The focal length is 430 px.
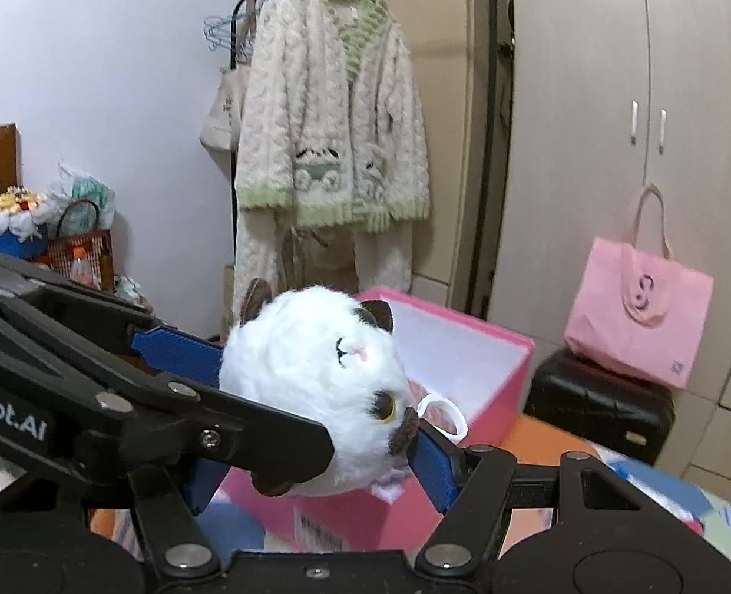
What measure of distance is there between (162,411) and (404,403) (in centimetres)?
6.7

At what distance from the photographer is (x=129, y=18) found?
3.590 feet

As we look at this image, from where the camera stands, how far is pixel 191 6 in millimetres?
1233

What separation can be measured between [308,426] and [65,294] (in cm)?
11.1

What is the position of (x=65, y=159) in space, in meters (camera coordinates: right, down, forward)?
(-0.923, -0.458, 1.099)

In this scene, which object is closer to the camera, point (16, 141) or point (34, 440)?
point (34, 440)

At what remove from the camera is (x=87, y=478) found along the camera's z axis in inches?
2.61

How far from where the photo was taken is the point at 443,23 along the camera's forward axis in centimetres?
113.8

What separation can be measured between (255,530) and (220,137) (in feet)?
4.502

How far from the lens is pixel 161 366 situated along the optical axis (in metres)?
0.172

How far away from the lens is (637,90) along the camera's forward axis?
80.9 centimetres

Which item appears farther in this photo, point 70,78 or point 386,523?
point 70,78

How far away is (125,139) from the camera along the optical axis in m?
1.234

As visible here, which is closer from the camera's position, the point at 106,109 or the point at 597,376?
the point at 597,376

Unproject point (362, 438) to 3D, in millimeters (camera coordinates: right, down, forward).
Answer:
(0, 40, 120)

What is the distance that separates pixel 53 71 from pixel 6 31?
9.23 inches

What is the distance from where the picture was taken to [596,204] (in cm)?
94.4

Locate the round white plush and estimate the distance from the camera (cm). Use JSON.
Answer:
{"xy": [317, 393], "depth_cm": 12.0}
